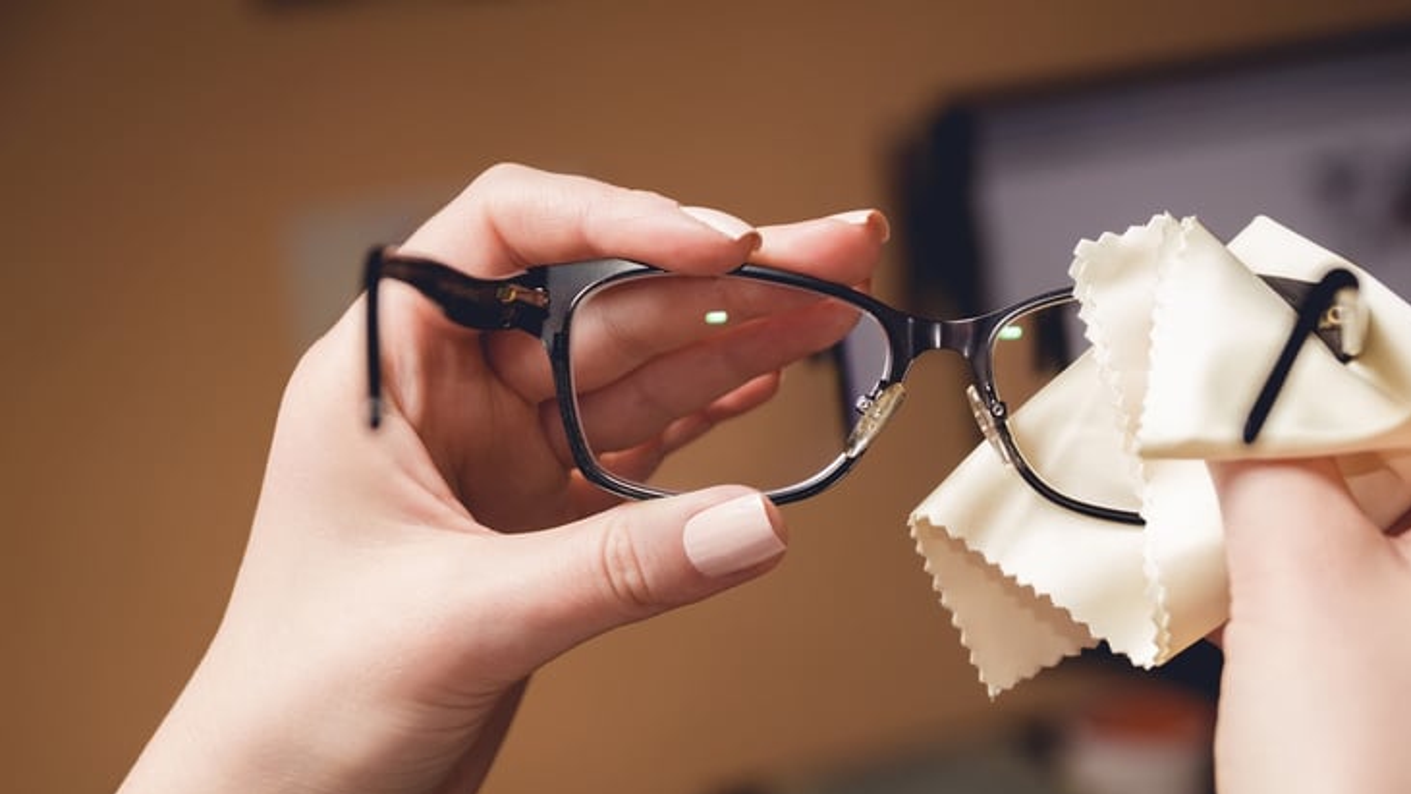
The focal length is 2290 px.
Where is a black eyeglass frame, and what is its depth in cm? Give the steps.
Position in the image: (865, 418)
Endpoints: (371, 325), (1352, 356)
Span in the image = √((1352 - 371)² + (356 - 325)²) = 981 px
Actual span ≈ 13.8 cm
Depth = focal length × actual span / span in the image = 2290 × 13.8 / 981 = 32.2 cm
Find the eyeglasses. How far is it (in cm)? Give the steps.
Position in the image: (796, 371)
Endpoints: (371, 348), (1352, 356)
Span in the image = √((1352 - 371)² + (356 - 348)²) = 981 px
Actual span ≈ 14.6 cm
Depth = focal length × actual span / span in the image = 2290 × 14.6 / 981 = 34.1 cm
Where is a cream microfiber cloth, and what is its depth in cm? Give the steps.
Position in the image: (1164, 435)
Endpoints: (952, 613), (1384, 288)
Span in the image = √((1384 - 952)² + (613 - 288)²) = 541 px
Actual span ≈ 7.1 cm
Depth = focal length × actual span / span in the image = 2290 × 7.1 / 541 = 30.1 cm
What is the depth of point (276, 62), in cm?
52.3
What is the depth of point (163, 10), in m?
0.51
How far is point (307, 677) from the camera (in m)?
0.32
